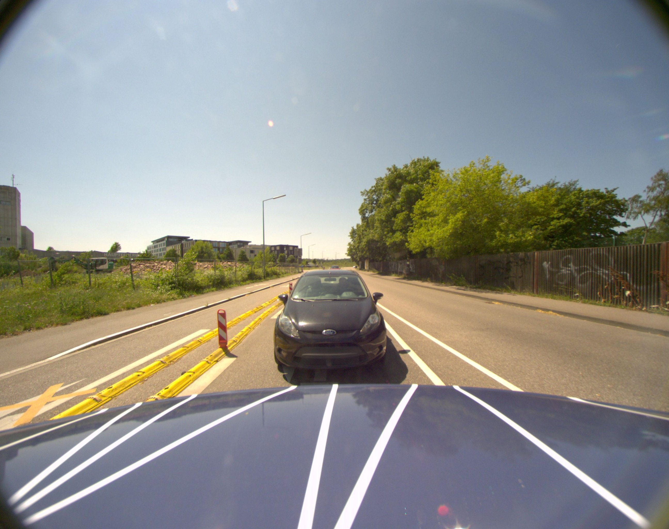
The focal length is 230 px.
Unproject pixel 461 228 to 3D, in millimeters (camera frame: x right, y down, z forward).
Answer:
(8163, -2462, 15228)

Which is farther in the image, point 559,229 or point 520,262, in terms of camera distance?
point 559,229

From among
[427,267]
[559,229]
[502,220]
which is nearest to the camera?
[502,220]

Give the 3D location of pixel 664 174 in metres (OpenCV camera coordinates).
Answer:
(64.04, -17.89, 45.73)

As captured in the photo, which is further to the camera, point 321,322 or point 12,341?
point 12,341

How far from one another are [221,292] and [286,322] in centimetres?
1277

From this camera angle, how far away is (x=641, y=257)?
7.37 meters

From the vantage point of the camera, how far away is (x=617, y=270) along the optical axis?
7.95 meters

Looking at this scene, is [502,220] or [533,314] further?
[502,220]

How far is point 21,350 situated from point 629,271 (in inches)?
645

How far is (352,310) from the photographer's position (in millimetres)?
3683

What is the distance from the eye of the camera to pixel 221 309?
9.46 meters

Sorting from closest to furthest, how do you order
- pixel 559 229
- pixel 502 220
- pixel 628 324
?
1. pixel 628 324
2. pixel 502 220
3. pixel 559 229

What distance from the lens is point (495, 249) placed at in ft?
46.1

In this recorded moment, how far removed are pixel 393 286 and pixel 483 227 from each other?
7120mm

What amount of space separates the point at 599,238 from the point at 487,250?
48.5m

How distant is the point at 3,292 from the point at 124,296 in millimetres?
9249

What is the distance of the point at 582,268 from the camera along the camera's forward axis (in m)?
8.99

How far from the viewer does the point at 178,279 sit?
1223 cm

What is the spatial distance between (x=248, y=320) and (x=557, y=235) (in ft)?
200

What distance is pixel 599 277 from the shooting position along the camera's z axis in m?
8.44

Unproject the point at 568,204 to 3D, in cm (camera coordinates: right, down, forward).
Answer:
(4444, -1187, 4492)

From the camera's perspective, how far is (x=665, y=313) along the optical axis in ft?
22.0
